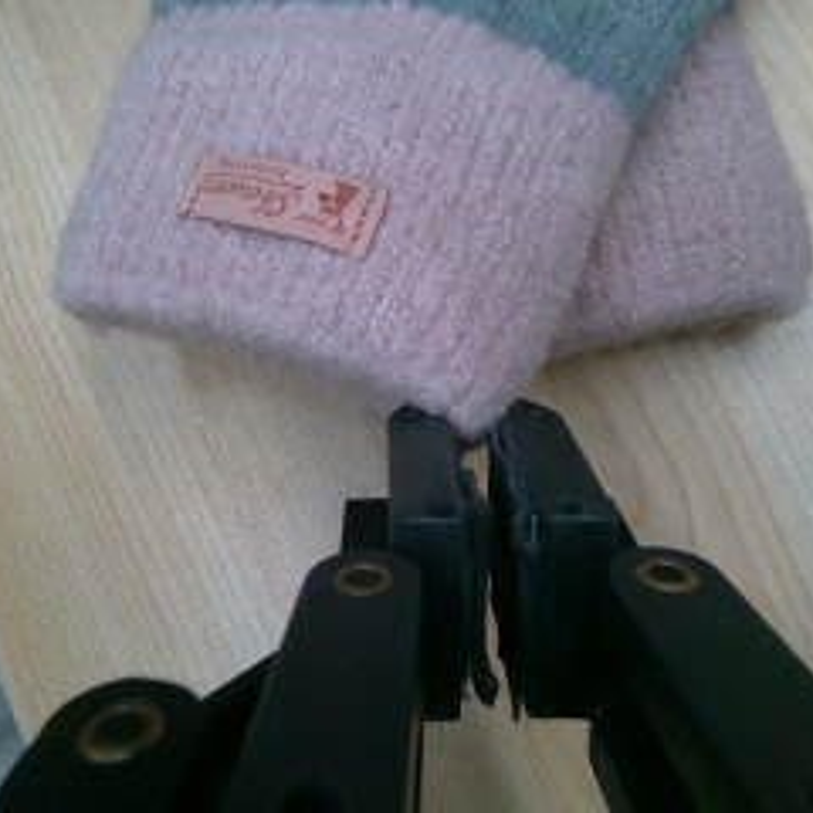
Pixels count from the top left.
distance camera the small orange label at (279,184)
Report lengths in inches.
I'd say 4.4 inches.

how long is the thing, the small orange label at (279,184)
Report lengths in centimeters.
3.0 centimeters, roughly.

